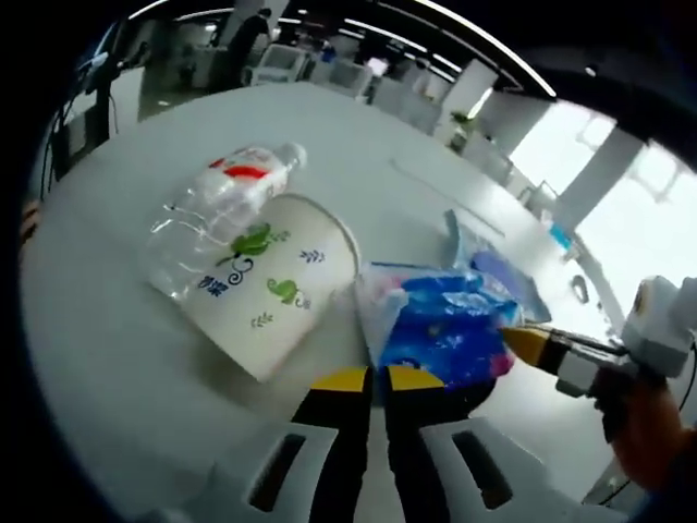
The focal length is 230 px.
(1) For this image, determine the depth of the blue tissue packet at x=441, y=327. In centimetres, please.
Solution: Approximately 15.3 cm
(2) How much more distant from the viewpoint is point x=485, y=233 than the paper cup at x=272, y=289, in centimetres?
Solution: Approximately 30.9 cm
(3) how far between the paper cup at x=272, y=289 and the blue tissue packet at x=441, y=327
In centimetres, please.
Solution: Approximately 11.6 cm
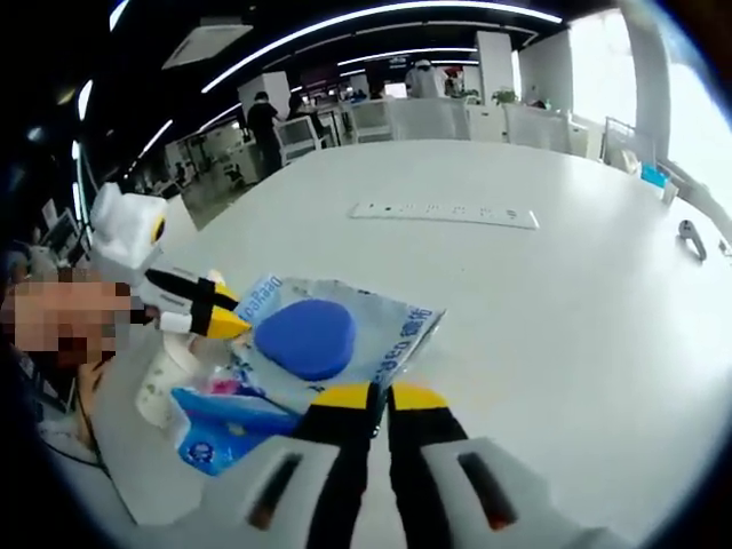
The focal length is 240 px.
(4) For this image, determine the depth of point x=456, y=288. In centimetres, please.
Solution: Approximately 23.6 cm
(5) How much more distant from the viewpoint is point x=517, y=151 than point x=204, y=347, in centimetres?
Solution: Approximately 36.6 cm
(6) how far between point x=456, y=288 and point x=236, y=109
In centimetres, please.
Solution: Approximately 646.9 cm
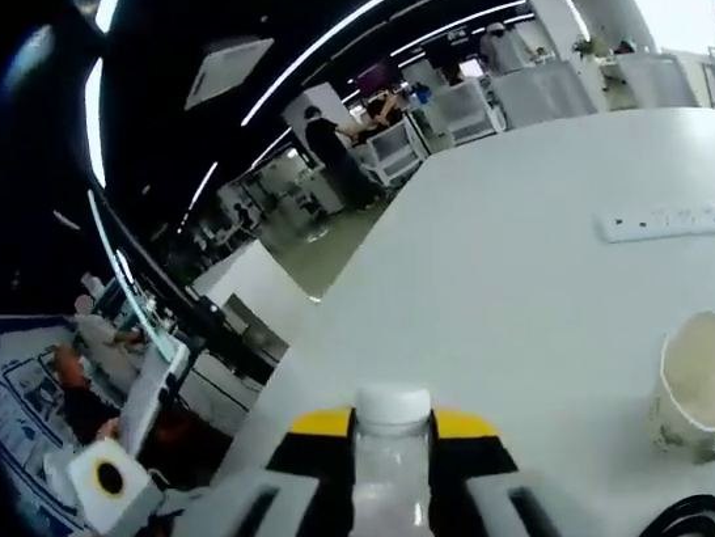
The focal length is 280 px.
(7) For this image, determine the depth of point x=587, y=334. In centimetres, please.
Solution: Approximately 16.6 cm
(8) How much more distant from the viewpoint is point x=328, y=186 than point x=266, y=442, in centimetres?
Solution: Approximately 366.1 cm
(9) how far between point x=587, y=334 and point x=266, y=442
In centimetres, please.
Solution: Approximately 38.3 cm
